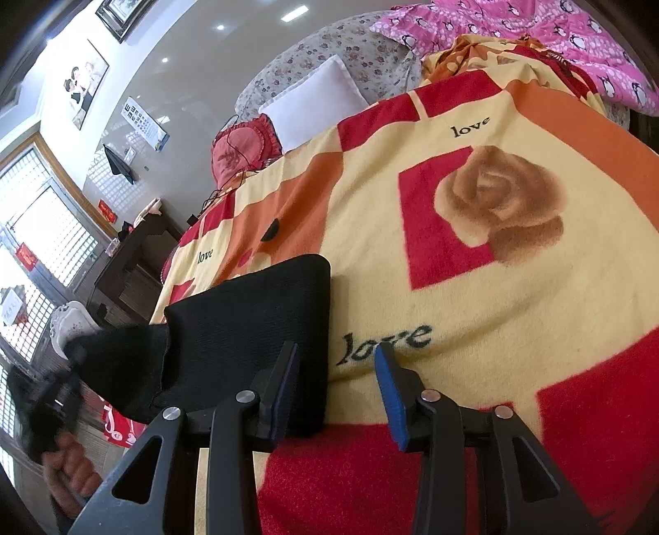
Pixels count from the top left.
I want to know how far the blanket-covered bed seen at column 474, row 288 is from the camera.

Approx. 12.3 centimetres.

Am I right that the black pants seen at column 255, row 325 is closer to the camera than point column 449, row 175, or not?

Yes.

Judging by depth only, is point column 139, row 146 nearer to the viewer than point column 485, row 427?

No.

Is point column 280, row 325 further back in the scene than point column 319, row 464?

Yes.

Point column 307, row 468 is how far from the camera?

Approx. 10.6 centimetres.

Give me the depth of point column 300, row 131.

Approx. 78.2 centimetres.

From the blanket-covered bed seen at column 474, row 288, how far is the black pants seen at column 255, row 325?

Approx. 13.3 centimetres.

